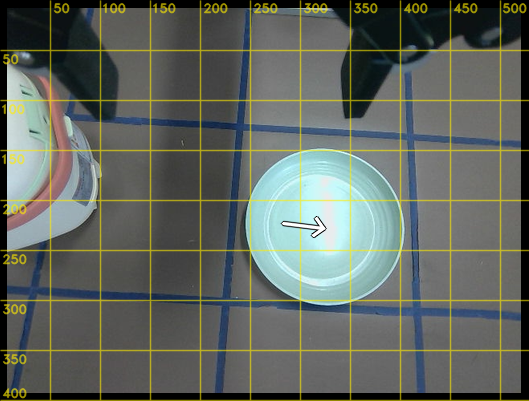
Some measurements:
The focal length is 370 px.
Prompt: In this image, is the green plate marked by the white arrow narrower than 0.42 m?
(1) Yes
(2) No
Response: (1) Yes

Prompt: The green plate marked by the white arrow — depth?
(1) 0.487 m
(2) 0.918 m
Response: (1) 0.487 m

